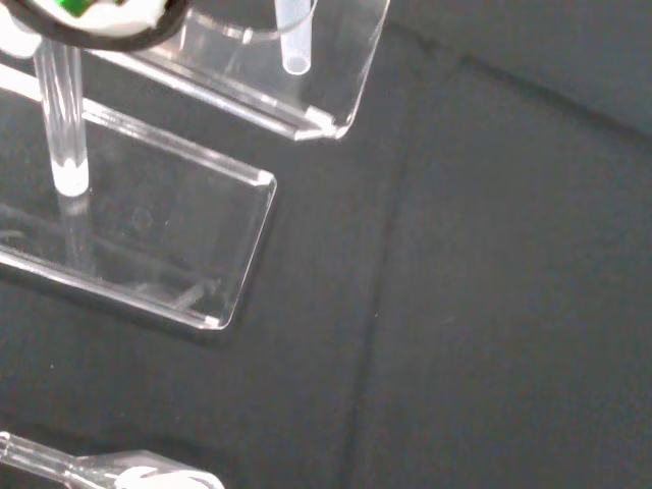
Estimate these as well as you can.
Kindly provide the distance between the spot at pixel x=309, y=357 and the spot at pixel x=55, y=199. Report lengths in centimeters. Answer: 15.8 centimeters.
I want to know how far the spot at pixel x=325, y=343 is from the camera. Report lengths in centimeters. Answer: 34.9 centimeters.
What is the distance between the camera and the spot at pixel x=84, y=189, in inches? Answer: 13.0 inches.
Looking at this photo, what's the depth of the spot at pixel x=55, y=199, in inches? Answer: 12.9 inches.
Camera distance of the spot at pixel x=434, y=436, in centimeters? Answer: 35.2 centimeters.
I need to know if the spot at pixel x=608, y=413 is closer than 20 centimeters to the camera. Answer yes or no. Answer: No.
